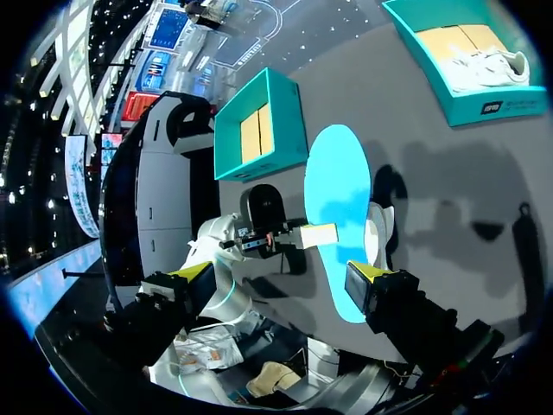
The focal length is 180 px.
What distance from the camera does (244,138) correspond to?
783 millimetres

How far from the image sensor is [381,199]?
38.1cm

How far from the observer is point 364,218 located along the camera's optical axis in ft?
0.574

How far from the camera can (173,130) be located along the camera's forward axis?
2275mm

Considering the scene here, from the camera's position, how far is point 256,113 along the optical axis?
720 millimetres

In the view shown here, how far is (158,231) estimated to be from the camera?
2.023 m

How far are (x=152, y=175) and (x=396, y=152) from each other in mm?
2624

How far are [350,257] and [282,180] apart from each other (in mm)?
462

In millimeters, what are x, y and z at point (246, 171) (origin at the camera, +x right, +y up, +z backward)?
(-115, 95, -612)

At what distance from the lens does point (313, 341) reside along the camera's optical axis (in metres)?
0.752

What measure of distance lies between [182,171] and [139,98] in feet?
17.991

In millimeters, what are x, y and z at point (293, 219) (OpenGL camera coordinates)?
(40, -61, -569)

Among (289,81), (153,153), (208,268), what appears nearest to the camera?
(208,268)

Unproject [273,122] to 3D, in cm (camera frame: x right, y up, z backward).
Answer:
(-1.8, 20.0, -44.5)

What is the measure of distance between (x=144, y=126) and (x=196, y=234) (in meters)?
1.809

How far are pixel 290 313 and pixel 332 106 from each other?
71.3cm

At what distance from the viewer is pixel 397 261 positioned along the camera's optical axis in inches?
13.49

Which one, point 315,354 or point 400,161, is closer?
point 400,161

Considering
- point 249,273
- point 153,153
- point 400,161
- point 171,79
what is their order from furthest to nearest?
point 171,79 → point 153,153 → point 249,273 → point 400,161

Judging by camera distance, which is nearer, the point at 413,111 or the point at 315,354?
the point at 413,111

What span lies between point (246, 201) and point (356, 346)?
536 millimetres

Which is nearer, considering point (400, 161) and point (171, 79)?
point (400, 161)

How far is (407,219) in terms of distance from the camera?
33.2 centimetres
